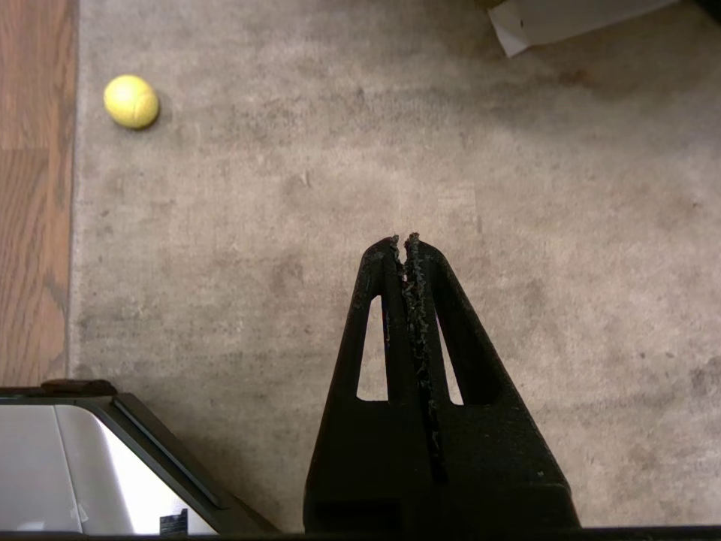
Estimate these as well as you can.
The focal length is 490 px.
The camera sees the surface at x=342, y=225 at a depth of 64.0 centimeters.
The straight-line distance between the surface at x=533, y=400 and the surface at x=342, y=225 is 32.2 centimeters.
The estimated distance from the surface at x=404, y=56 to the surface at x=357, y=58 is 6.6 centimeters.
The estimated distance from the surface at x=143, y=300 to the surface at x=170, y=61 is 33.4 centimeters.
The depth of the surface at x=533, y=400 is 59.9 centimeters.
